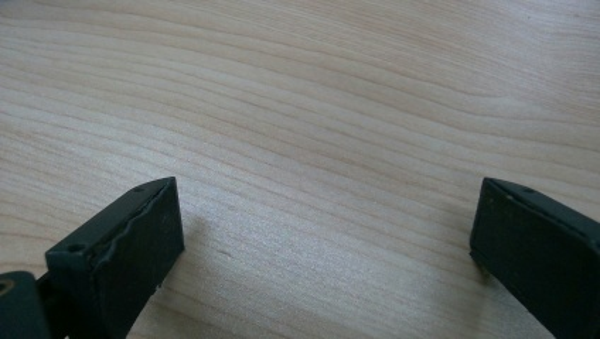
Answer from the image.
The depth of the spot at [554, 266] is 6.3 centimetres.
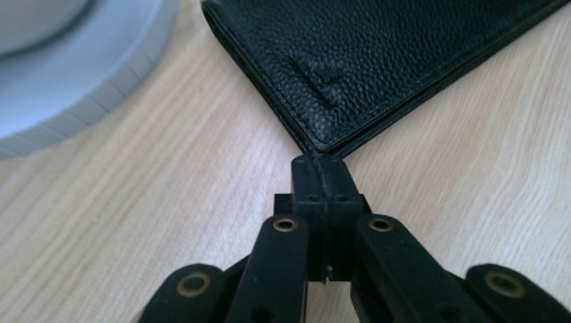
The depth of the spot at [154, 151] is 12.6 centimetres.
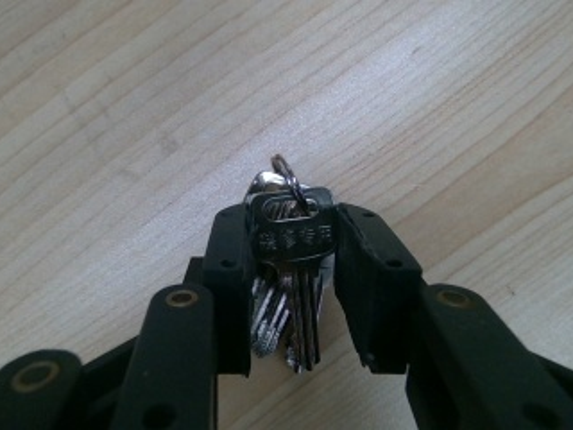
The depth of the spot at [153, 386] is 5.1 centimetres.
